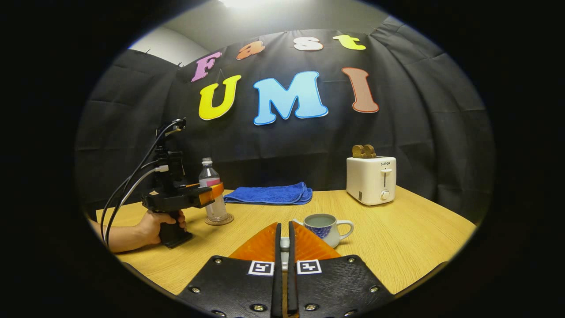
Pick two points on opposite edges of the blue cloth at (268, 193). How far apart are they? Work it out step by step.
Real span ≈ 34.5 cm
Endpoints: (229, 193), (312, 193)
Span in the image = 312 - 229 = 83 px
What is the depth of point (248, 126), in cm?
66.4
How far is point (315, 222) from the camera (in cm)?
22.7
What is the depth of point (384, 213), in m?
0.290
